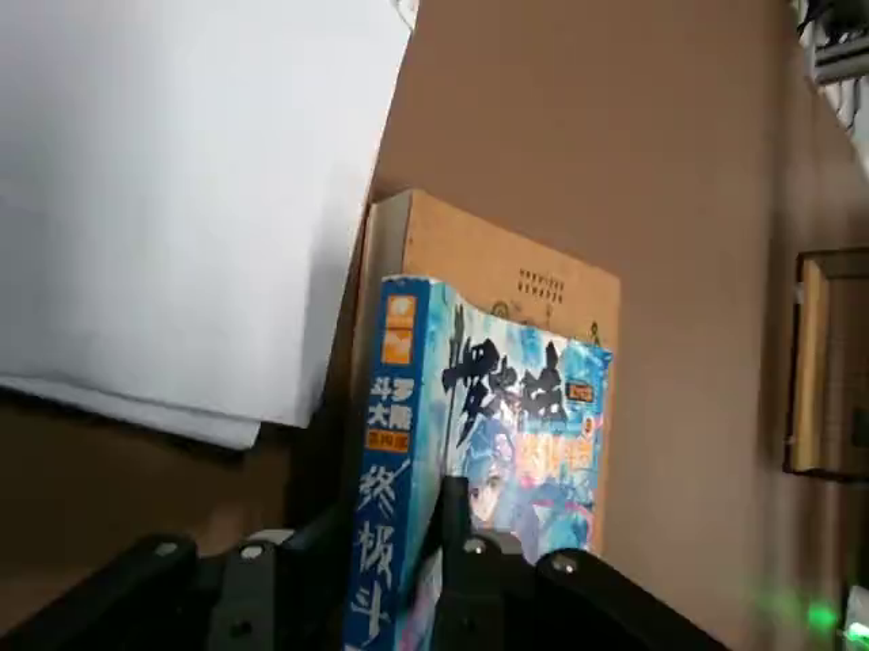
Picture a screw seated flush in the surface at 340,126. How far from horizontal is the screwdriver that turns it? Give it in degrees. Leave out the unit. 88
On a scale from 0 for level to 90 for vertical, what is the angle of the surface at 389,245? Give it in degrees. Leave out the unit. 68
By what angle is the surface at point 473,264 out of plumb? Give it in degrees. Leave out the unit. 85
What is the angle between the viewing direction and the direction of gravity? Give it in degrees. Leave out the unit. 45
